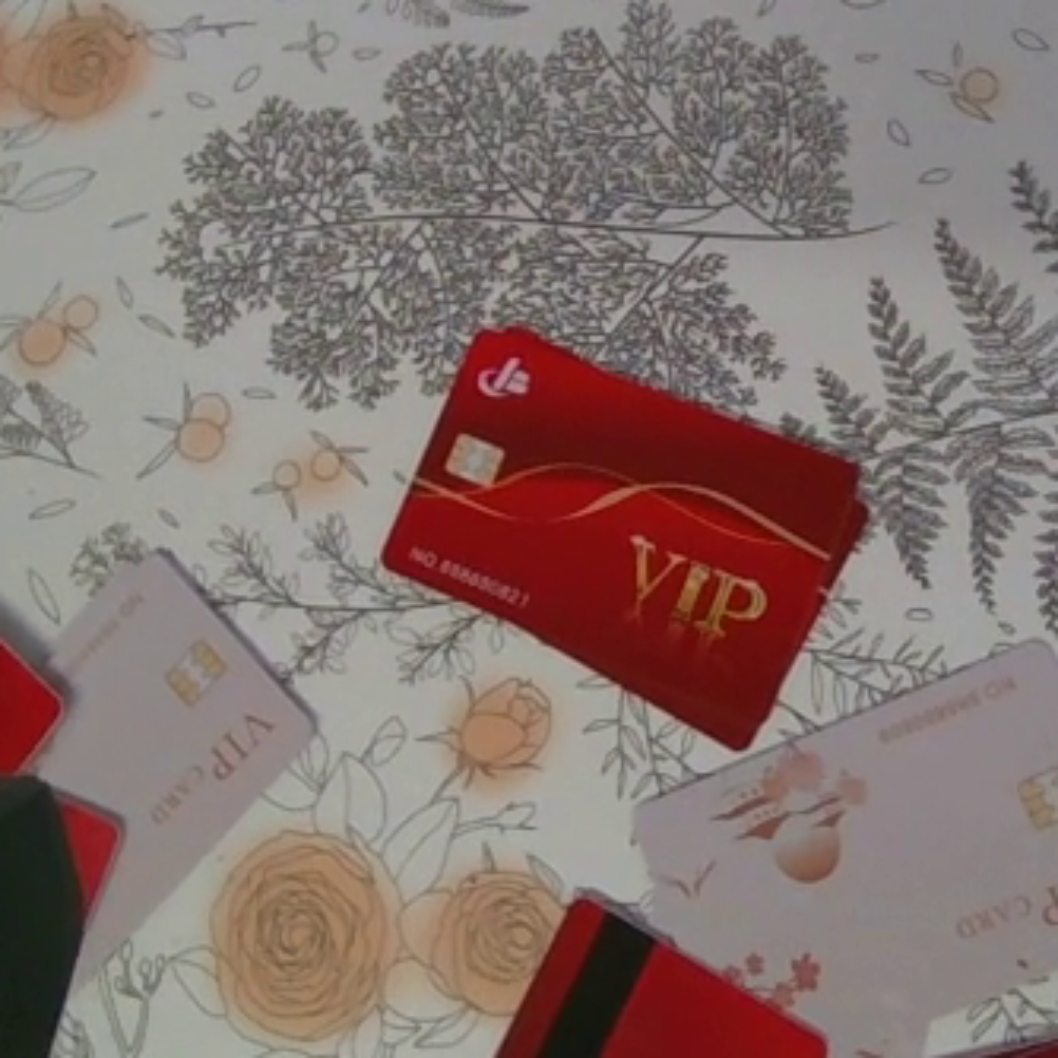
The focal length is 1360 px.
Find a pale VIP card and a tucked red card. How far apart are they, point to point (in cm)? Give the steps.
Pale VIP card: pixel (917, 847), depth ≈ 25.0 cm
Tucked red card: pixel (635, 1031), depth ≈ 25.0 cm
Gap across the image ≈ 6.2 cm
Depth gap = 25.0 − 25.0 = 0.0 cm
Distance = √(gap across the image² + depth gap²) = √(6.2² + 0.0²) = 6.2 cm
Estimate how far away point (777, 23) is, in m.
0.293
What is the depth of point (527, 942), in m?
0.259
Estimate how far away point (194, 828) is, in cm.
27.3
